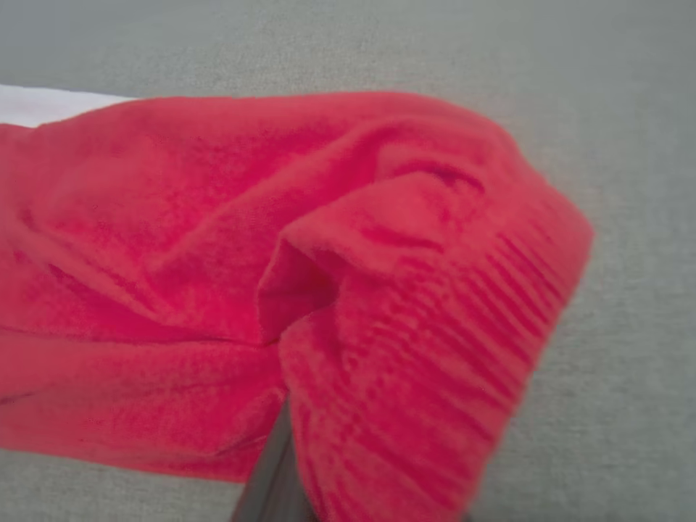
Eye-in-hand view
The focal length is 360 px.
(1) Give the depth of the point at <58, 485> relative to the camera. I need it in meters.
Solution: 0.114
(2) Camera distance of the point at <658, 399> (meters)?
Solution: 0.092
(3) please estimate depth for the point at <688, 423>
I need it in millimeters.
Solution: 88
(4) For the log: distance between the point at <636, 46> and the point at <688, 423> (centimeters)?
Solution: 15.0
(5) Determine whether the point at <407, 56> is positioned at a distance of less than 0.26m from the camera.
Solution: Yes.
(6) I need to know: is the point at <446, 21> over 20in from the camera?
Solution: No.
